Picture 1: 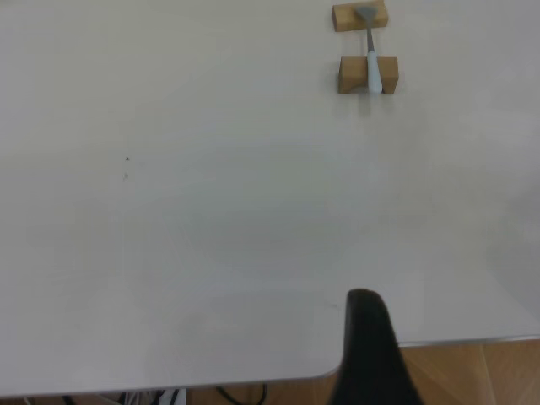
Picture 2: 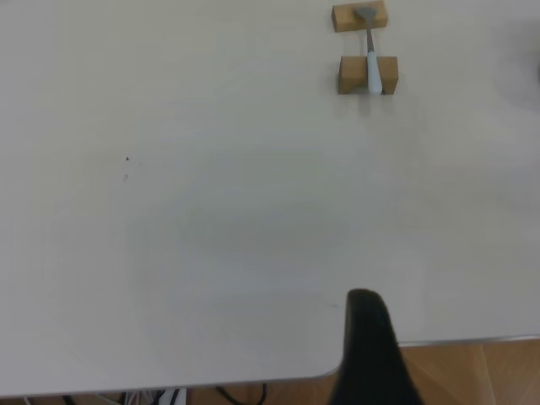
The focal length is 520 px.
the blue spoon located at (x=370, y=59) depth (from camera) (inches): 21.9
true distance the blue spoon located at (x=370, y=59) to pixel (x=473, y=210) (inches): 7.5
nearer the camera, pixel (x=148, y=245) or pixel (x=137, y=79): pixel (x=148, y=245)
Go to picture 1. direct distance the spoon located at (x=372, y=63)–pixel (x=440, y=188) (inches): 5.9
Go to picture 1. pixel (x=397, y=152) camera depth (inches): 21.6
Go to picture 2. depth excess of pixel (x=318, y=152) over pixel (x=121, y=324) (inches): 3.0
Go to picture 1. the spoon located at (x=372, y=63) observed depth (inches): 21.7
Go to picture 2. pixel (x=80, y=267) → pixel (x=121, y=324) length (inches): 2.9
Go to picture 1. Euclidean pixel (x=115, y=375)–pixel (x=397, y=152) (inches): 13.8
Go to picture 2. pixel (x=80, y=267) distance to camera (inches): 19.7
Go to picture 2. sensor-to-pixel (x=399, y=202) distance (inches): 20.5
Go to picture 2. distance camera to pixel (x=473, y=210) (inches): 20.3
